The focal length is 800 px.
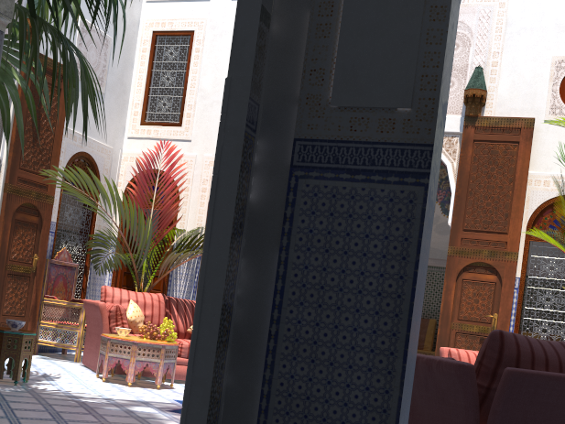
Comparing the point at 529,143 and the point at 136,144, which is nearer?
the point at 529,143

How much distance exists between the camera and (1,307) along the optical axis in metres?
6.46

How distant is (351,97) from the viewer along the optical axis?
2569mm

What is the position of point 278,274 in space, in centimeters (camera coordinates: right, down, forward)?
(-1, 20, 256)

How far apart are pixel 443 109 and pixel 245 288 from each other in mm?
827

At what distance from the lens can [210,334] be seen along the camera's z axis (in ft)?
7.52

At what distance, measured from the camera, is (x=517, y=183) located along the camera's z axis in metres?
6.83

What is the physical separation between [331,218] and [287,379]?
0.53m

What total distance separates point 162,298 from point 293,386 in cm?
427

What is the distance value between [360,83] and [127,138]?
597 cm

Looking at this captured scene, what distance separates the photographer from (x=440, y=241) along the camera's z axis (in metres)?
9.34

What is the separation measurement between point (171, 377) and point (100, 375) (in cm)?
57

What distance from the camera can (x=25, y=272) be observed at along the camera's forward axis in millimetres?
6697

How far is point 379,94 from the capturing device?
2540 mm

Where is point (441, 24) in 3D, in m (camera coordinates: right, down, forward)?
(0.48, -0.56, 2.52)

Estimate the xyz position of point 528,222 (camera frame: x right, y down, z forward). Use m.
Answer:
(2.05, 0.10, 6.82)

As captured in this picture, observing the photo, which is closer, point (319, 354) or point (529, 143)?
point (319, 354)

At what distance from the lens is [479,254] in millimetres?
6836

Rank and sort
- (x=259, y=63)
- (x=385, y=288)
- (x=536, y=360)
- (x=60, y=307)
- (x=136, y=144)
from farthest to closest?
(x=136, y=144) → (x=60, y=307) → (x=536, y=360) → (x=259, y=63) → (x=385, y=288)

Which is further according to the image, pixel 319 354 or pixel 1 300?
pixel 1 300

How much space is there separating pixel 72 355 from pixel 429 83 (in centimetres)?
561

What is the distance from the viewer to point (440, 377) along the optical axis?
298 cm

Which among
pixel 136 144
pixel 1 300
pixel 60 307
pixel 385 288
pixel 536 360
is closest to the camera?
pixel 385 288
